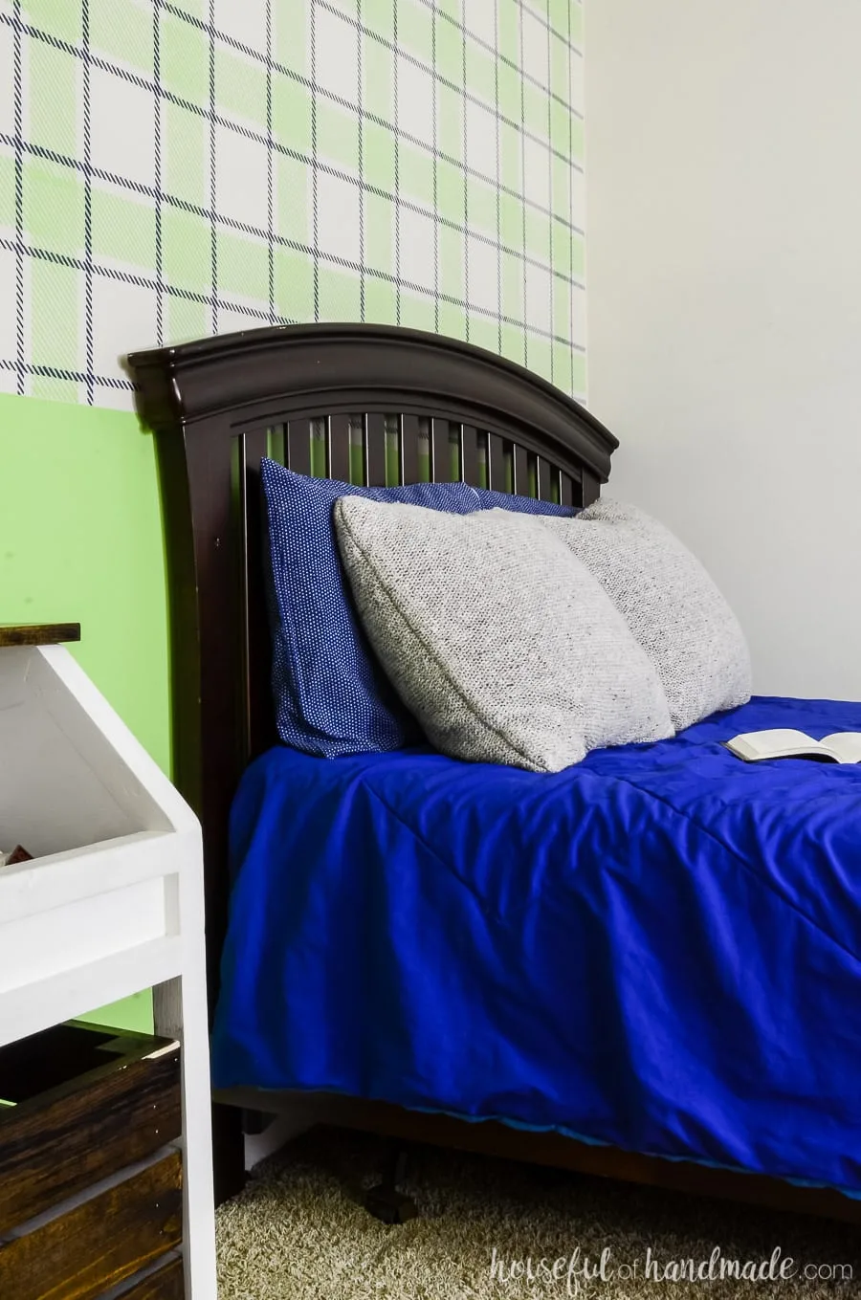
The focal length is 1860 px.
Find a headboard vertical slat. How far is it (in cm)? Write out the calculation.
Pixel: (253, 600)
Edges: (250, 430), (255, 753)
Size in the image = sqrt((255 - 250)^2 + (753 - 430)^2) = 323 px
Real size ≈ 51.7 cm
Distance = focal length * real size / size in the image = 1860 * 51.7 / 323 = 297.7 cm
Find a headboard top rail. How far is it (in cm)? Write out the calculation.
Pixel: (355, 370)
Edges: (129, 359), (617, 441)
Size in the image = sqrt((617 - 129)^2 + (441 - 359)^2) = 495 px
Real size ≈ 84.8 cm
Distance = focal length * real size / size in the image = 1860 * 84.8 / 495 = 318.6 cm
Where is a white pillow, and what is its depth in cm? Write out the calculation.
Pixel: (496, 634)
Edges: (335, 513), (659, 738)
Size in the image = sqrt((659 - 335)^2 + (738 - 513)^2) = 394 px
Real size ≈ 62.0 cm
Distance = focal length * real size / size in the image = 1860 * 62.0 / 394 = 292.7 cm
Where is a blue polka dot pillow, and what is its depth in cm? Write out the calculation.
Pixel: (328, 618)
Edges: (325, 480), (336, 756)
Size in the image = sqrt((336 - 325)^2 + (756 - 480)^2) = 276 px
Real size ≈ 43.2 cm
Distance = focal length * real size / size in the image = 1860 * 43.2 / 276 = 291.1 cm
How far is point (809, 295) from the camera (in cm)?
408.4
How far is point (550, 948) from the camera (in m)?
2.588
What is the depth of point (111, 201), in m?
2.792
